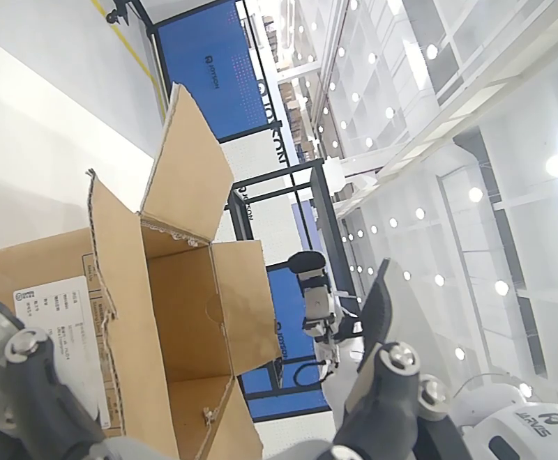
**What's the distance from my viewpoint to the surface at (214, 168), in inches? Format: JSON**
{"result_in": 16.3}

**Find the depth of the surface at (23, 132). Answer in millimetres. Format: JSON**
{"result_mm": 352}

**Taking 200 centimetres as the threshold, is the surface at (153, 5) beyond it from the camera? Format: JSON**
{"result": true}

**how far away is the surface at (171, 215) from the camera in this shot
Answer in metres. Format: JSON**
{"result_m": 0.326}

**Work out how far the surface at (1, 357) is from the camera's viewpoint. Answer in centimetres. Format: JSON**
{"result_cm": 6.8}

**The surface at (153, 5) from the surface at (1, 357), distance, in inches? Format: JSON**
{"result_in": 169.1}

